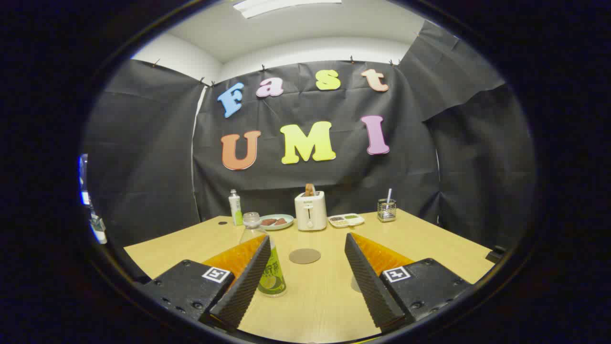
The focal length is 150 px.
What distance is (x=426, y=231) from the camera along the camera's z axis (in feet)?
1.299

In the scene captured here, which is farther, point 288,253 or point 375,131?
point 375,131

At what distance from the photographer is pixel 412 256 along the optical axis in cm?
27.7

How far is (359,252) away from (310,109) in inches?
40.26

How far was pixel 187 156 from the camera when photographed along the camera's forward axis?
0.893 metres

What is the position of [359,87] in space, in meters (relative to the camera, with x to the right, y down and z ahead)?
(0.371, -0.746, 0.921)

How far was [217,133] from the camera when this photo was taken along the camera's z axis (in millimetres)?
985

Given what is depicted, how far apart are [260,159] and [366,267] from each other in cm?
96.4

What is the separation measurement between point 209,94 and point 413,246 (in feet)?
5.878

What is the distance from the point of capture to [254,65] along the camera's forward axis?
99.4 cm

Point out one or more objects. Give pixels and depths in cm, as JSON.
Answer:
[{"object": "bottle", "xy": [273, 277], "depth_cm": 18.7}, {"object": "table", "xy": [429, 239], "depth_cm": 33.2}, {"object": "coaster", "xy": [305, 256], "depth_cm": 38.4}]

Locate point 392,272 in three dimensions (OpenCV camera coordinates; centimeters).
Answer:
(5.0, 6.8, 6.5)

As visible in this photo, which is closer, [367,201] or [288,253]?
[288,253]

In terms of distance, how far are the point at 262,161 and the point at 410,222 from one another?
0.910 metres

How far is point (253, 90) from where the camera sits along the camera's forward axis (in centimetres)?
99.4

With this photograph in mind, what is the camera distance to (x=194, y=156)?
0.933 metres

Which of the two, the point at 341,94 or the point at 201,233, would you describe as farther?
the point at 341,94

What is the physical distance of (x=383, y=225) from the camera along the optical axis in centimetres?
55.2
